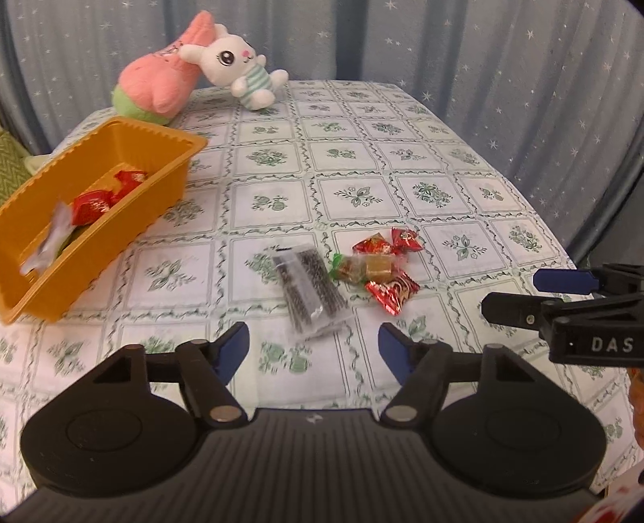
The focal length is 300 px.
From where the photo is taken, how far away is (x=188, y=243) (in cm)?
28.2

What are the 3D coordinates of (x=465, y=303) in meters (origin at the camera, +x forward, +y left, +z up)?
(0.249, -0.139, -0.045)

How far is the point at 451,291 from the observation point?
258mm

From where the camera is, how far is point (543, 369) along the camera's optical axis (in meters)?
0.200

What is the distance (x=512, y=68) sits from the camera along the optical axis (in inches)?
22.23

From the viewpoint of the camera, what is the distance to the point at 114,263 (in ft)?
0.849

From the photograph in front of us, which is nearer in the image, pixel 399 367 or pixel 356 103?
pixel 399 367

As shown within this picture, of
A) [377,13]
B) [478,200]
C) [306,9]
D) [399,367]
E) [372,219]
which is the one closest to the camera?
[399,367]

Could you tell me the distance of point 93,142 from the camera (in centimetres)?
31.5

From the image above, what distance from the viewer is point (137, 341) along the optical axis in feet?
0.690

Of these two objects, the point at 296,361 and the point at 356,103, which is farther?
the point at 356,103

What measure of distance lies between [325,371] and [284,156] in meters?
0.281

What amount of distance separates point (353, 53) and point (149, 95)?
1.744ft

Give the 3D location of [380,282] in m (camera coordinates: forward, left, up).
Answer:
(0.239, -0.054, -0.023)

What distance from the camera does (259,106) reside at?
0.465 meters

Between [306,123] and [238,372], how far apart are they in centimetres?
38.9

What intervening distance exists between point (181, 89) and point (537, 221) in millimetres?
554
